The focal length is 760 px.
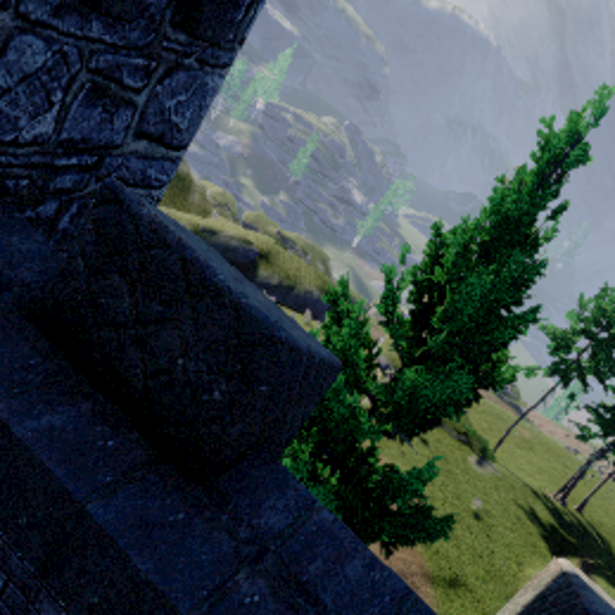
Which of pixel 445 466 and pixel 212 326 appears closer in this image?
pixel 212 326

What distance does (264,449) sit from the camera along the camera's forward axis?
448 cm

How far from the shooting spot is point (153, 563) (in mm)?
3364

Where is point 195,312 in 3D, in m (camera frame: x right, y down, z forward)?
(-0.55, 0.03, 3.75)

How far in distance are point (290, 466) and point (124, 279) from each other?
254 inches

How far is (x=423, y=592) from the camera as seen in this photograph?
89.8ft

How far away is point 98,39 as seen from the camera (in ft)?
16.6

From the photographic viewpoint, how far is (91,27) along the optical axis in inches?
194

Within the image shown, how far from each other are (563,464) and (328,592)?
46.6 m

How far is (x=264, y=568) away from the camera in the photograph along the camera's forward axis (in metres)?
3.71

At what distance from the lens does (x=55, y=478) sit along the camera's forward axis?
137 inches

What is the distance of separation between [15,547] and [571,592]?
8.60 feet

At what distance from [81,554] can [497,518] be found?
109 feet

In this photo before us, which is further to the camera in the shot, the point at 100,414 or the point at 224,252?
the point at 224,252

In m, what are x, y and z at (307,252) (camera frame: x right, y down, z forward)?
(-0.04, -5.21, 72.91)

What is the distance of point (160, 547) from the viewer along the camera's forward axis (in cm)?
346

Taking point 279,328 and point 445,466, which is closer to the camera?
point 279,328

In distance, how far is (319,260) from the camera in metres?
74.5

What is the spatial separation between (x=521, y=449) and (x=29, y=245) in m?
43.8

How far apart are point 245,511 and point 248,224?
225 ft

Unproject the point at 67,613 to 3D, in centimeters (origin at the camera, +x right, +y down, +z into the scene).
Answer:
(-114, 145, 359)

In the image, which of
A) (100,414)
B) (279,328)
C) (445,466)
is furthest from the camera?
(445,466)

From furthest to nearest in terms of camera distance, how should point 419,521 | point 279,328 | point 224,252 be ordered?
point 224,252
point 419,521
point 279,328
